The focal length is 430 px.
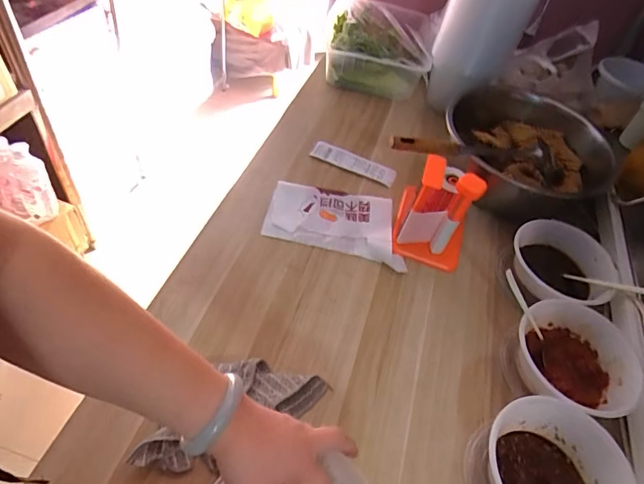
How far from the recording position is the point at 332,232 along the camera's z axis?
2.456 ft

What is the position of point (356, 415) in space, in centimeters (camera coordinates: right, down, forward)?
(4.6, 22.9, 57.3)

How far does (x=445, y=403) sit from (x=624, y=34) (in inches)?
38.72

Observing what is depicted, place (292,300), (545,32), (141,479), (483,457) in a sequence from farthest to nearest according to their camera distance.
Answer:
(545,32) > (292,300) > (483,457) > (141,479)

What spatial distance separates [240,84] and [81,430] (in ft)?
6.58

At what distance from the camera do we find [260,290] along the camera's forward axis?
65.7cm

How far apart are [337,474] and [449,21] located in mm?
808

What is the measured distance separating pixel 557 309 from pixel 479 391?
0.17 meters

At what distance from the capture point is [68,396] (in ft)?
1.91

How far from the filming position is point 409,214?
2.235ft

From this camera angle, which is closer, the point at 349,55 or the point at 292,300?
the point at 292,300

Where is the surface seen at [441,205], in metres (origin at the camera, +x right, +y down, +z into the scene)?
(0.202, -0.061, 0.733)

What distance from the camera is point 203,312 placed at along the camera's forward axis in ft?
2.08

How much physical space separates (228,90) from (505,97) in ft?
5.65

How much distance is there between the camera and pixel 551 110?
0.88m

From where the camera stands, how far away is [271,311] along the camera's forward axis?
643 mm

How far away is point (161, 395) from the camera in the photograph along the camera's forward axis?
12.43 inches

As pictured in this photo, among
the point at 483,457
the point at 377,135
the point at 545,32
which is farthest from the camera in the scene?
the point at 545,32

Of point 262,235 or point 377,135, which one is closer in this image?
point 262,235

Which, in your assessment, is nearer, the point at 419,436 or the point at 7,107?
the point at 419,436

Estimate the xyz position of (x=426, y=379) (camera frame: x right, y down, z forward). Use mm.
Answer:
(146, 192, 604)

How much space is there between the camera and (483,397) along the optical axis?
0.60 m

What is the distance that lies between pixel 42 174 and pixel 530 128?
47.05 inches
